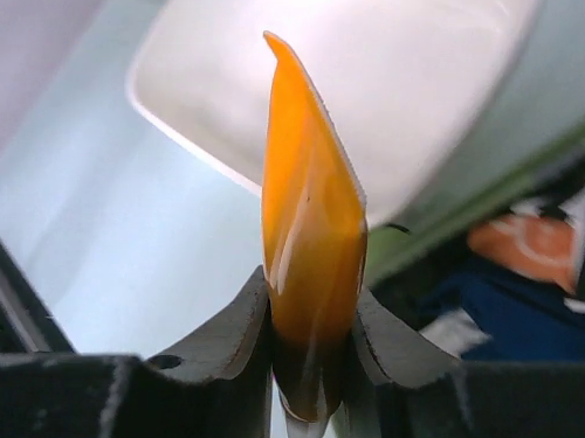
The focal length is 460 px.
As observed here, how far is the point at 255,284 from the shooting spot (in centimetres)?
12.5

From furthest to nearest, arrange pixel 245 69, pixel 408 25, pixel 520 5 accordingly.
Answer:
1. pixel 245 69
2. pixel 408 25
3. pixel 520 5

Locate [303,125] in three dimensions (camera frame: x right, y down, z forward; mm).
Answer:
(2, -17, 82)

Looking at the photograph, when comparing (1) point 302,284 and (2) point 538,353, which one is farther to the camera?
(2) point 538,353

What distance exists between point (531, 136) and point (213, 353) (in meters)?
0.366

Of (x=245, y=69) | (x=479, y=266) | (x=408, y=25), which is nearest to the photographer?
(x=479, y=266)

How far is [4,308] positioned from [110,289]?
0.185m

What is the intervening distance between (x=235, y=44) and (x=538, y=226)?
16.51 inches

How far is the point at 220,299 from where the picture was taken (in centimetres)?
46.1

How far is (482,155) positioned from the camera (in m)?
0.380

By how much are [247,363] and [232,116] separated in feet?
1.529

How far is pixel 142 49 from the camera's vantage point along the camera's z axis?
0.501 m

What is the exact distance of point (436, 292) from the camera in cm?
26.4

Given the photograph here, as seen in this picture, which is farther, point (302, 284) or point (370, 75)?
point (370, 75)

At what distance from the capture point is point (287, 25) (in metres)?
0.521

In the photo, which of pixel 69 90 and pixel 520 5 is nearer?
pixel 520 5

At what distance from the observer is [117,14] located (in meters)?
0.688

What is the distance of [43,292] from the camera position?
1.913 feet

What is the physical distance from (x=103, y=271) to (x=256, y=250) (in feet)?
0.687

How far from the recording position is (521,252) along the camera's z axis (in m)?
0.242

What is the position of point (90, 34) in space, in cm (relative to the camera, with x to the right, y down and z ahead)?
(-30.5, -28.0, 70.3)

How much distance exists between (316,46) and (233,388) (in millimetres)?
475

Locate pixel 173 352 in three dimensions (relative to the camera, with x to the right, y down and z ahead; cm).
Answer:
(-2.1, 2.4, 8.3)
